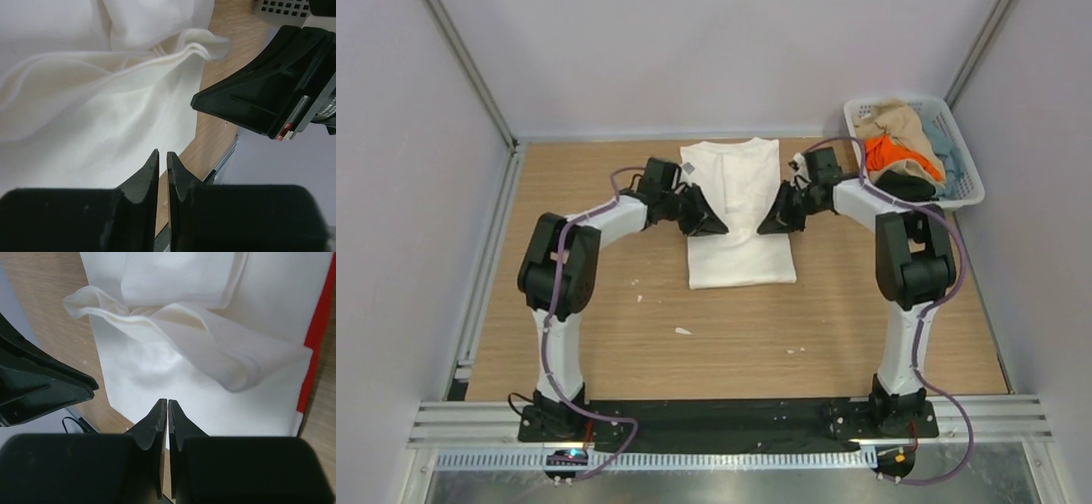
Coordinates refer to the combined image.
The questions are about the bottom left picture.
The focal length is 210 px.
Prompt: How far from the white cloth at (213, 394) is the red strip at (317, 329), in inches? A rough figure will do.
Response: 3

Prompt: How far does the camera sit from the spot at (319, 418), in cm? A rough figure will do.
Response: 13

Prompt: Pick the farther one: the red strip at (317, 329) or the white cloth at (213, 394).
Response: white cloth

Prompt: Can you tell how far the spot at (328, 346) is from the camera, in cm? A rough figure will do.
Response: 11

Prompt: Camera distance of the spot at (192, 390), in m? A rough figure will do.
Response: 0.19

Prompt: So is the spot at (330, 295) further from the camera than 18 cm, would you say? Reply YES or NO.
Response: NO

